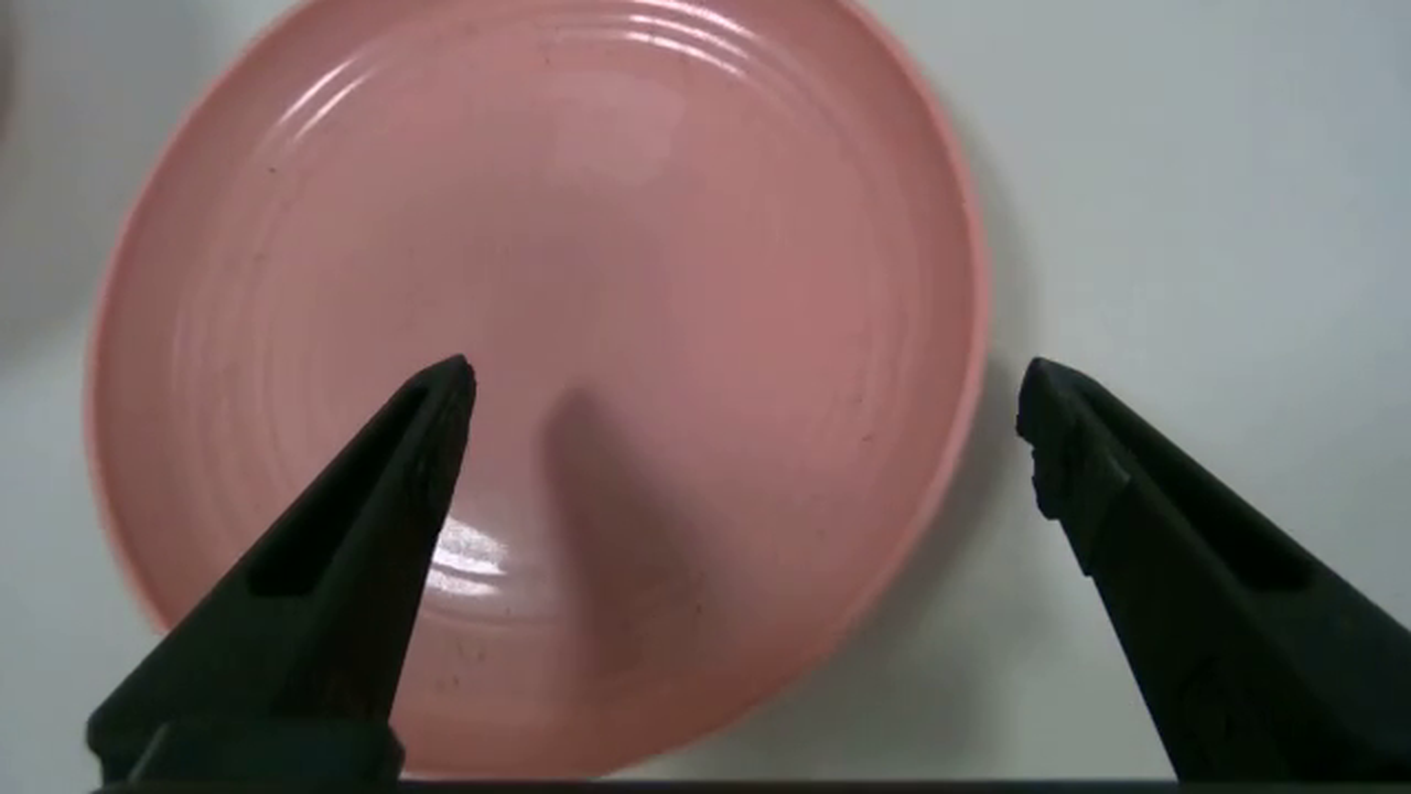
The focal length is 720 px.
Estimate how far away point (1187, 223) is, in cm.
13.3
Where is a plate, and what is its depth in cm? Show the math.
Pixel: (625, 197)
Edges: (89, 388), (977, 388)
Size in the image = 977 - 89 = 888 px
Actual size: about 17.0 cm
Distance from the camera = focal length * actual size / size in the image = 720 * 17.0 / 888 = 13.8 cm
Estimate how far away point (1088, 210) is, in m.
0.137
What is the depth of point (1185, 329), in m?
0.129
